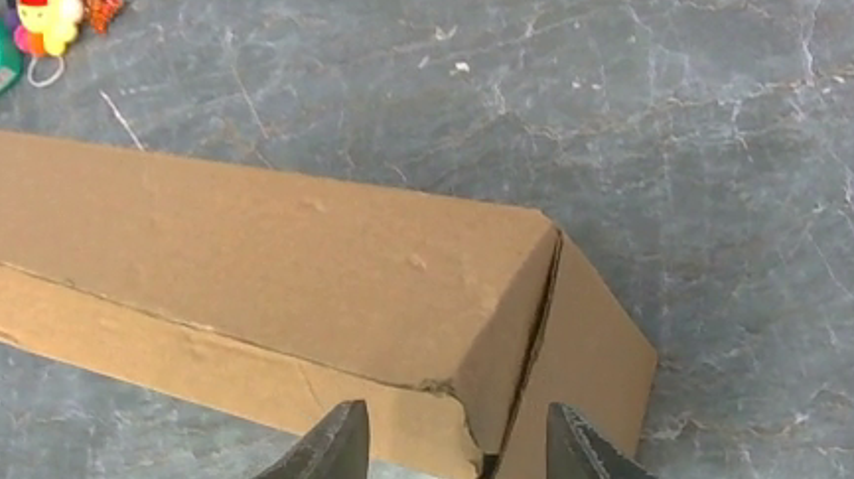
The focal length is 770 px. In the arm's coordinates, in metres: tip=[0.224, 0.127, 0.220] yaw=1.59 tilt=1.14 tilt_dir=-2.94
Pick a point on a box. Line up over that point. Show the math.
Box: pixel (269, 298)
Spot straight below the gripper: (478, 424)
Offset right in the picture ≈ -0.050 m
Offset up in the picture ≈ 0.031 m
Picture right, in the arm's axes = (cos(yaw), sin(yaw)) = (cos(1.59), sin(1.59)) = (-0.019, 1.000)
Picture up, in the arm's axes = (-sin(yaw), cos(yaw)) = (-1.000, -0.019)
Move = offset right × picture right + offset up × picture up = -0.050 × (-0.019, 1.000) + 0.031 × (-1.000, -0.019) = (-0.030, -0.051) m
New position = tip + move = (0.224, 0.127) + (-0.030, -0.051) = (0.194, 0.076) m
Length of the move = √((-0.030)² + (-0.051)²) = 0.059 m
Lined up before moving (within 0.02 m)? 0.059 ≥ 0.02, so no
